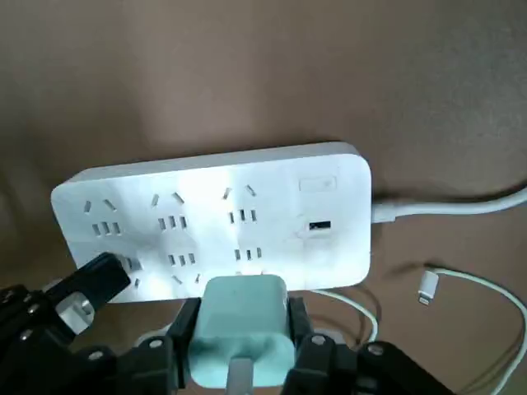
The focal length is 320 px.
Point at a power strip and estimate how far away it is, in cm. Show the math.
Pixel: (222, 218)
Opposite edges: (65, 239), (370, 211)
Apparent size = √((370 − 65)² + (239 − 211)²) = 306 px
Physical size ≈ 18.1 cm
Depth = focal length × physical size / apparent size = 320 × 18.1 / 306 = 18.9 cm
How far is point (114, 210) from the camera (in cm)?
18.3
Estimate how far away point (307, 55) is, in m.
0.175
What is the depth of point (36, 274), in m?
0.233
